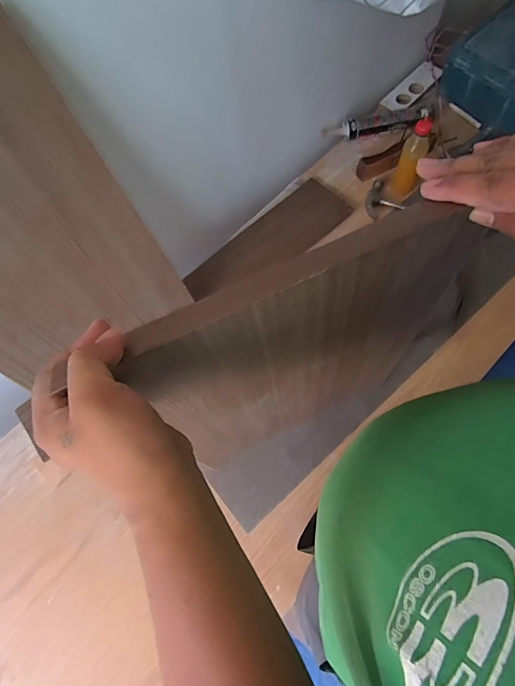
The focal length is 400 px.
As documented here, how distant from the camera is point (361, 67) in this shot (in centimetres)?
104.4

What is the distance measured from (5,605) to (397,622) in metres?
0.774

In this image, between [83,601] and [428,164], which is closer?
[428,164]

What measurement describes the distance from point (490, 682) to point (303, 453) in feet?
2.045

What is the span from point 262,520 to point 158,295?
459 millimetres

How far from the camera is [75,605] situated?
0.692 metres

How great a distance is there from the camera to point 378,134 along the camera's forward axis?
98.9 centimetres

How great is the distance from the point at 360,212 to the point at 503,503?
823mm

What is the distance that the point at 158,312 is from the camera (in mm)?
781

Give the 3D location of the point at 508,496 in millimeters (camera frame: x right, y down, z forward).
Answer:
(127, 78, 203)

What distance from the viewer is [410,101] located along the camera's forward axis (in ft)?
3.325

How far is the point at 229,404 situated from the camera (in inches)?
17.09

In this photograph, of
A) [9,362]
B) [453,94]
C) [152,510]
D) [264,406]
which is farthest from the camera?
[453,94]

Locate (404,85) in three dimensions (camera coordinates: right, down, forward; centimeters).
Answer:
(38.8, -68.0, 105.9)

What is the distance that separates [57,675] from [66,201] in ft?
2.483

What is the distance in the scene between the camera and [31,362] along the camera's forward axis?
68.7cm

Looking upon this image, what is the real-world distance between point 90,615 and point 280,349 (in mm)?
642

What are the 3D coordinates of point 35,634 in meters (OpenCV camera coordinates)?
(-0.376, 0.494, 0.677)

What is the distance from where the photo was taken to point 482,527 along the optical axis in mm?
201

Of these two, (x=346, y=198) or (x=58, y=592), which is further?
(x=346, y=198)

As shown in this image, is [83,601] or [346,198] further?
[346,198]

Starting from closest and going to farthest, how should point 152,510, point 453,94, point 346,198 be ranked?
point 152,510, point 346,198, point 453,94

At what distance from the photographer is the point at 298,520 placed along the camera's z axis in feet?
2.385
